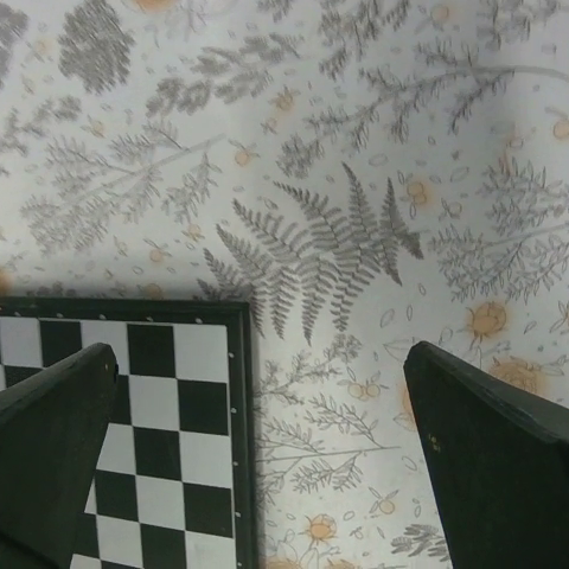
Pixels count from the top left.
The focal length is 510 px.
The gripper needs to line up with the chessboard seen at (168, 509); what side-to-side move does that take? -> 6.4cm to the left.
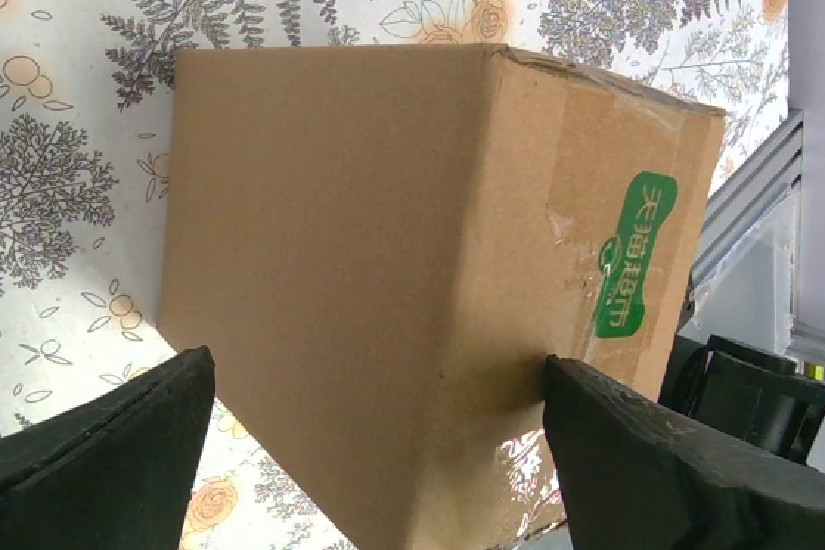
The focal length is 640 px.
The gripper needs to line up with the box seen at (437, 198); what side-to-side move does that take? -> 1.2cm to the right.
